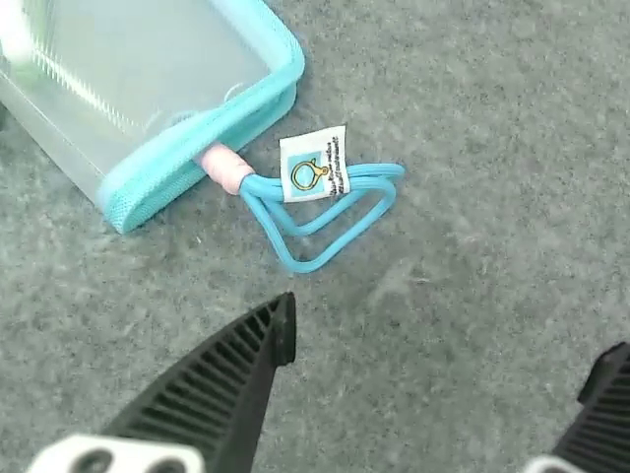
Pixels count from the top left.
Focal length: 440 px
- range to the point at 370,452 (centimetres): 20
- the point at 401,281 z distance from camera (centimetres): 23
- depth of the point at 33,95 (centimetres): 21
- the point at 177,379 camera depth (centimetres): 9
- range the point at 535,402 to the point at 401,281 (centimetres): 9
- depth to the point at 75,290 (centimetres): 19
